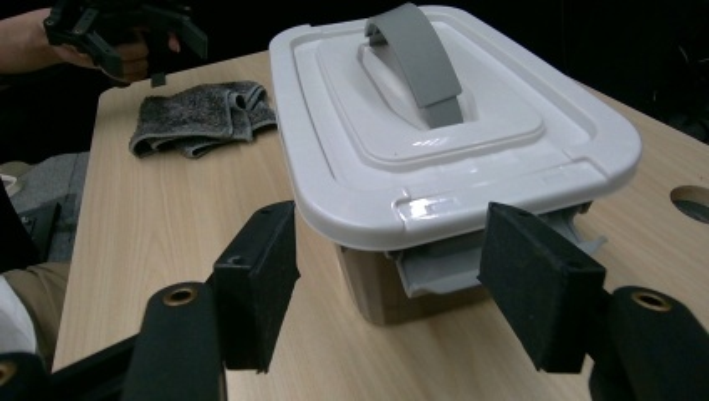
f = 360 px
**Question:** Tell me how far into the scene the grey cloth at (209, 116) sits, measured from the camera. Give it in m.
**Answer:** 0.421 metres

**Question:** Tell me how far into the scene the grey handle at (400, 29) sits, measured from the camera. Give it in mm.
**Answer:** 197 millimetres

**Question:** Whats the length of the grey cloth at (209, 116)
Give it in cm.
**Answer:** 15.5 centimetres

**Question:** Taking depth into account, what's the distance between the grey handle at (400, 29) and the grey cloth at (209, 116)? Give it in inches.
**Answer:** 11.6 inches

